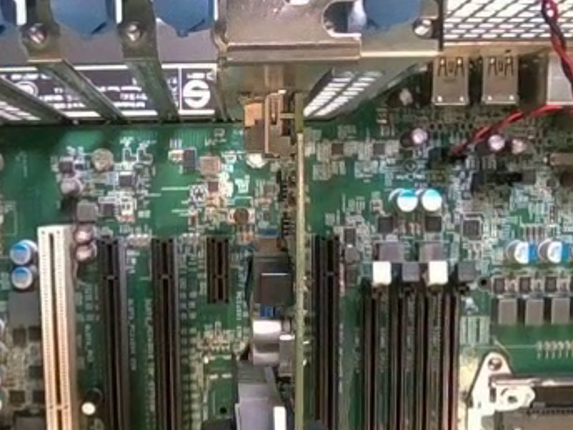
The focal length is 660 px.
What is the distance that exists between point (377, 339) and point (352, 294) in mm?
20

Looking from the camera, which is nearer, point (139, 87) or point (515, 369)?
point (139, 87)

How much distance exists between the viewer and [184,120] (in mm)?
248

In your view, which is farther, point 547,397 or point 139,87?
point 547,397

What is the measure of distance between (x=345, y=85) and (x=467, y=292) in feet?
0.40

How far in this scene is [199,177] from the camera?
0.819ft

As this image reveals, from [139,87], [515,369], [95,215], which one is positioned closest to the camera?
[139,87]

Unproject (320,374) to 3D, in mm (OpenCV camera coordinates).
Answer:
(13, 61, 249)

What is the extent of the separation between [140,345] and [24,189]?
75mm

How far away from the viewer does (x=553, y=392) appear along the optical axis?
266 mm

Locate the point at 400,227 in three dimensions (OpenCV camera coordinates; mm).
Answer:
(43, 5, 259)

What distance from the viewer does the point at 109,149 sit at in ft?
0.81

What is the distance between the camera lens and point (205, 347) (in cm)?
25.0

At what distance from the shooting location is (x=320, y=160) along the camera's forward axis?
0.837 ft

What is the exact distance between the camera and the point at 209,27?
0.446 feet

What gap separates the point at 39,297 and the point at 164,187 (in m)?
0.06

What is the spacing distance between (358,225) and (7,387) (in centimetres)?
15.0

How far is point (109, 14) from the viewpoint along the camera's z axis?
0.13 meters

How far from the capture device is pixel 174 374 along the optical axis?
24.2 centimetres

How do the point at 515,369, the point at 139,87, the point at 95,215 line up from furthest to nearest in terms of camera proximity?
the point at 515,369
the point at 95,215
the point at 139,87

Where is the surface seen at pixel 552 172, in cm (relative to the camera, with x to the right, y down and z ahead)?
(10.1, -1.6, 26.6)

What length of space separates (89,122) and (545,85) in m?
0.16

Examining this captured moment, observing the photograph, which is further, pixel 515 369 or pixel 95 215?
pixel 515 369
